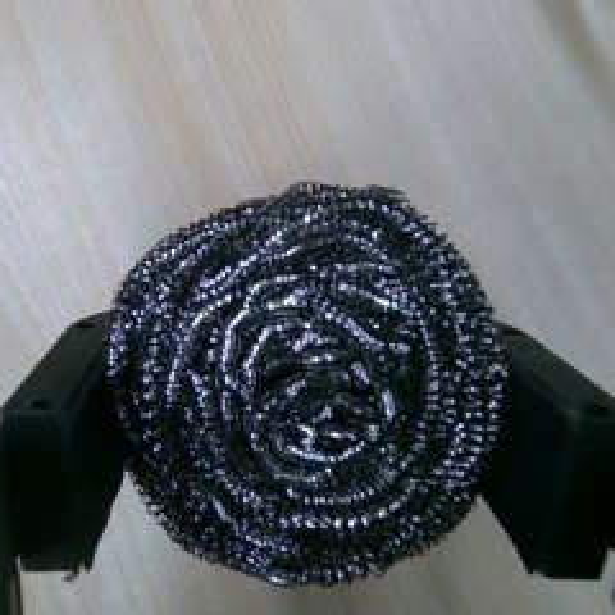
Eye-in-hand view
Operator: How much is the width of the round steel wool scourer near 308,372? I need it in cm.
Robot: Around 4.5 centimetres
